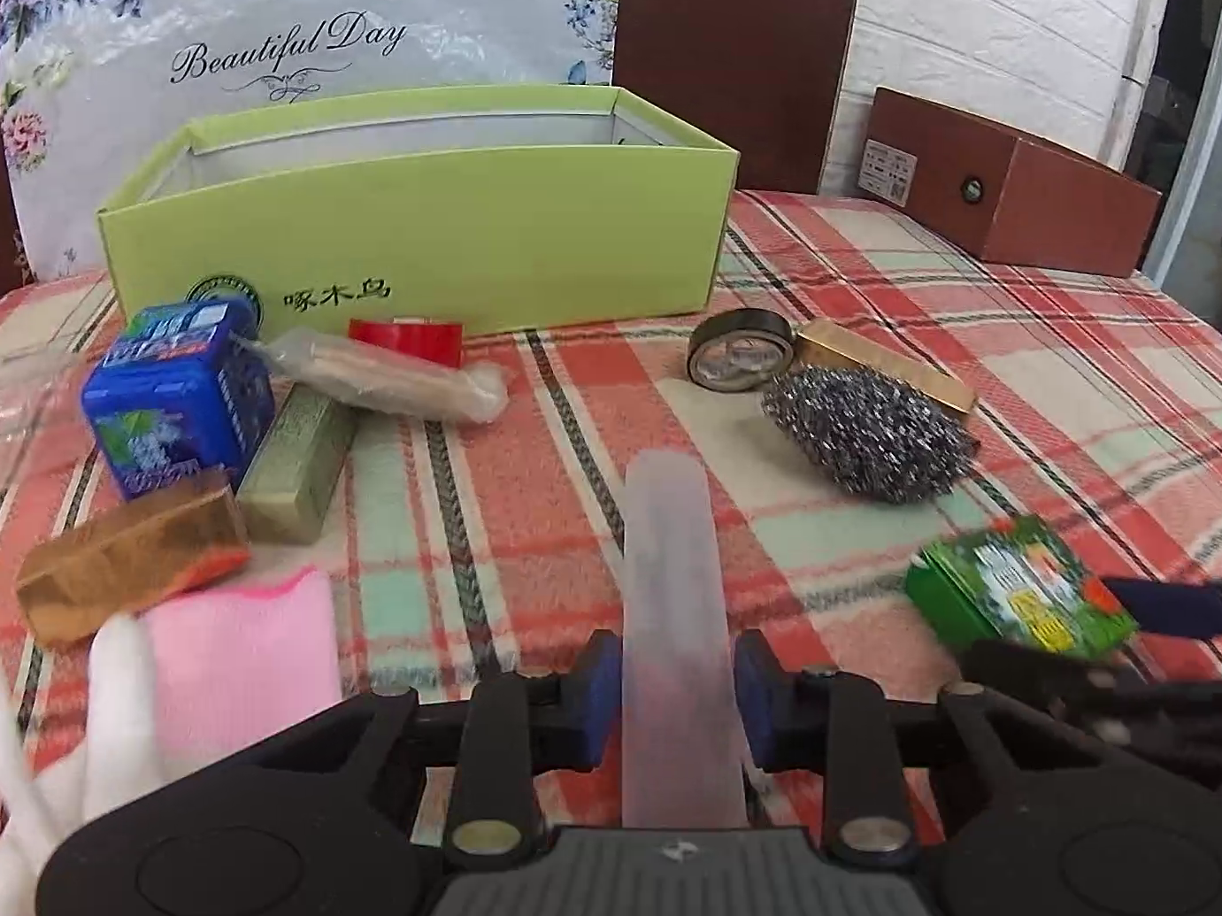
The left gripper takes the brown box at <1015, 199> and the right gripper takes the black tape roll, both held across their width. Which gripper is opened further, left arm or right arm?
left arm
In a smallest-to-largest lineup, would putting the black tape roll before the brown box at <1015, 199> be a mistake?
no
